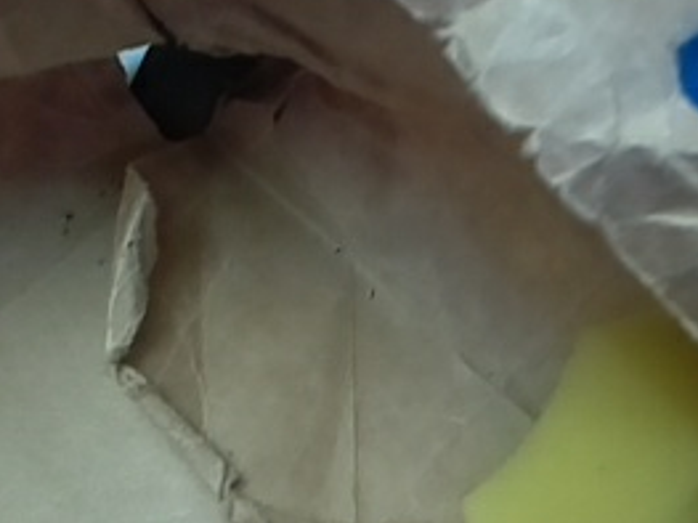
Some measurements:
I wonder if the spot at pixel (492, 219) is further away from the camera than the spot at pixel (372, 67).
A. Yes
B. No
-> A
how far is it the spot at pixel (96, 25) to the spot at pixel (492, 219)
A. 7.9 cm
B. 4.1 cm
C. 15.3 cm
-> A
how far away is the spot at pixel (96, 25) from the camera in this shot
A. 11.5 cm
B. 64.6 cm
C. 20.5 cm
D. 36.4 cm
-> A
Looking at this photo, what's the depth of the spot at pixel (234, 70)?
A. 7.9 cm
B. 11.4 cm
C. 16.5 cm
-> C
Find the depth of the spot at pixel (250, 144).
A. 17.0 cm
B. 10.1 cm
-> A
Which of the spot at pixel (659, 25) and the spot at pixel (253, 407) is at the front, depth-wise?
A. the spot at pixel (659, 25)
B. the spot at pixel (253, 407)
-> A
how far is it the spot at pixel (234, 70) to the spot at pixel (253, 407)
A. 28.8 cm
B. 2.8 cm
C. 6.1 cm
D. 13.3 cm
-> C
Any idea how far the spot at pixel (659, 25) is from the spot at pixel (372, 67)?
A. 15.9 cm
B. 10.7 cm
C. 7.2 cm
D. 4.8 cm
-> C
